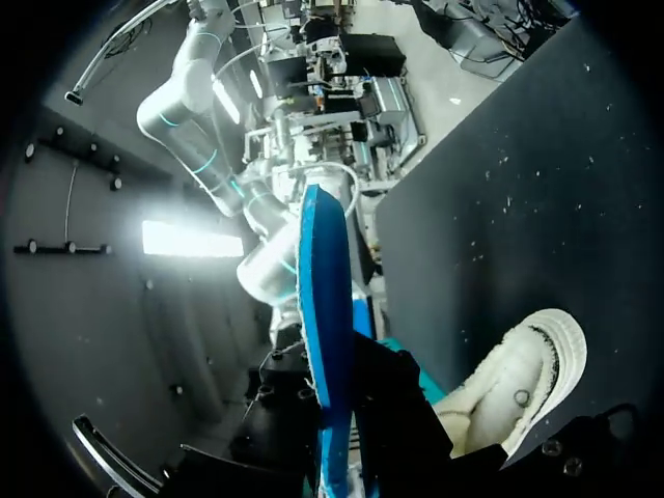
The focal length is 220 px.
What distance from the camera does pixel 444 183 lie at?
0.254 metres

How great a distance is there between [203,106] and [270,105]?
531.5cm

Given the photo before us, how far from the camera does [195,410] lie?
7.579 ft

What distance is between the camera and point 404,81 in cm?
146.8

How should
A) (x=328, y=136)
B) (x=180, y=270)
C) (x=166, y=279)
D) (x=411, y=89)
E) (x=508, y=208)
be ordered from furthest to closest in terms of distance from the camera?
(x=328, y=136), (x=180, y=270), (x=166, y=279), (x=411, y=89), (x=508, y=208)

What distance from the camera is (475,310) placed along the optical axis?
0.223 meters

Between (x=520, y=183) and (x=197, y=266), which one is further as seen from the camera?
(x=197, y=266)

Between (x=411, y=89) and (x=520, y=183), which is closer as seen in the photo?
(x=520, y=183)

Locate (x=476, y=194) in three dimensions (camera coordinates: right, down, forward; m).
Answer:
(0.147, -0.065, 0.194)

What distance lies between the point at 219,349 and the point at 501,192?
446.4 cm

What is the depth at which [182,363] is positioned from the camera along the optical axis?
2404mm

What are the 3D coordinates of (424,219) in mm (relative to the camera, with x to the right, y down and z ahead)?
(143, -60, 340)

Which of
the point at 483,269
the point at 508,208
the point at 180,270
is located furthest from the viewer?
the point at 180,270

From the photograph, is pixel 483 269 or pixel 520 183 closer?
pixel 520 183

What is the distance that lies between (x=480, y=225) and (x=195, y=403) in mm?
4079

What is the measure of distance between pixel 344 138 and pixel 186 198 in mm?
2967

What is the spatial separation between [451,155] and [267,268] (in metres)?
0.337

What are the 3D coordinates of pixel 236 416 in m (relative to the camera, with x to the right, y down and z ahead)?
(-1.999, 3.150, 3.096)

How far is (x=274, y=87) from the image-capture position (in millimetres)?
1640

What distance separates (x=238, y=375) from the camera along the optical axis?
3.792 metres

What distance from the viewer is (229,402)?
3.198 metres

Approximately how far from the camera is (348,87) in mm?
2107

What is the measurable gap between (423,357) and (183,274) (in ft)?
11.657
